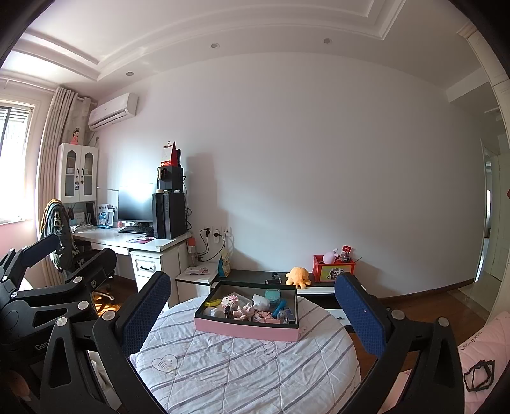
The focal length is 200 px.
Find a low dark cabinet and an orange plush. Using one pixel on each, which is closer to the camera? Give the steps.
Low dark cabinet: pixel (255, 275), depth ≈ 161.7 cm
Orange plush: pixel (298, 275), depth ≈ 138.8 cm
Compare the depths: 138.8 < 161.7
Closer: orange plush
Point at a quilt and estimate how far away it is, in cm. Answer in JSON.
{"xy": [242, 372], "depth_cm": 33.0}
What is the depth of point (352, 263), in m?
1.396
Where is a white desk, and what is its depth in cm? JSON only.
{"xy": [149, 243], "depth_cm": 132.4}
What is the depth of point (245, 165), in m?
1.659
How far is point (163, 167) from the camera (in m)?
1.454
